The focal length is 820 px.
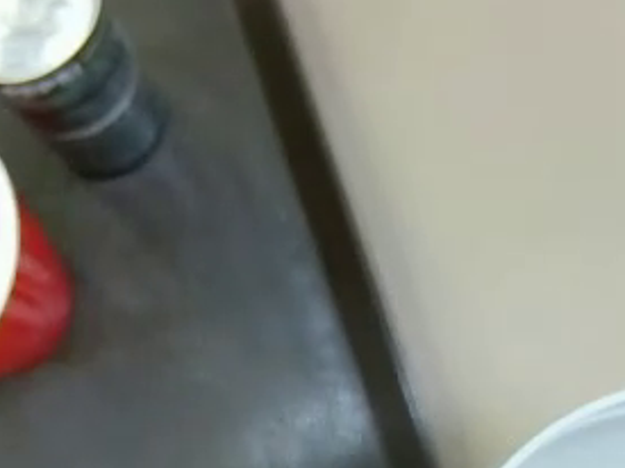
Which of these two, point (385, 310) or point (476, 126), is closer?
point (385, 310)

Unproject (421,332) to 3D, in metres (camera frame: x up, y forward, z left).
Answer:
(-0.041, 0.342, -0.046)

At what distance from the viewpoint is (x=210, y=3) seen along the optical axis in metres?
0.373

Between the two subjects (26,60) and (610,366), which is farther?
(610,366)

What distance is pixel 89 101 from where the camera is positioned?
28.3cm

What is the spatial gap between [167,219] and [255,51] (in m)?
0.085

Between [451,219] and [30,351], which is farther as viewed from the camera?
[451,219]

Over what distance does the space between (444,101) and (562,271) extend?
0.301 feet

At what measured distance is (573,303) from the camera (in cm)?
34.3

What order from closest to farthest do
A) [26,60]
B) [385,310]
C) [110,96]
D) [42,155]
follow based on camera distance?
[26,60] < [110,96] < [385,310] < [42,155]

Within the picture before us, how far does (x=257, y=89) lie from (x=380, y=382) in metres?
0.139

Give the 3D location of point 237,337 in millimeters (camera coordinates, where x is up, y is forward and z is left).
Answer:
(-43, 341, 31)

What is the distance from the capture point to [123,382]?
1.109ft

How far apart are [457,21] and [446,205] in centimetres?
8.9

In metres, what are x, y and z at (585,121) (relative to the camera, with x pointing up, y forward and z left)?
(0.054, 0.360, -0.123)

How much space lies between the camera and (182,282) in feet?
1.135

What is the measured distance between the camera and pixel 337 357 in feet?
1.111

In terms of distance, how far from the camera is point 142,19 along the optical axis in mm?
372

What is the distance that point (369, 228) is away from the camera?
1.154ft

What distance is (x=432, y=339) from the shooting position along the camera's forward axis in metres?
0.342

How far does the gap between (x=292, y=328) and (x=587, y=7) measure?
0.207m

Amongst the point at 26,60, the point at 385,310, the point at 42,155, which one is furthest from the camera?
the point at 42,155

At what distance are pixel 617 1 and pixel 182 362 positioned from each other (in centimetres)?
26.4
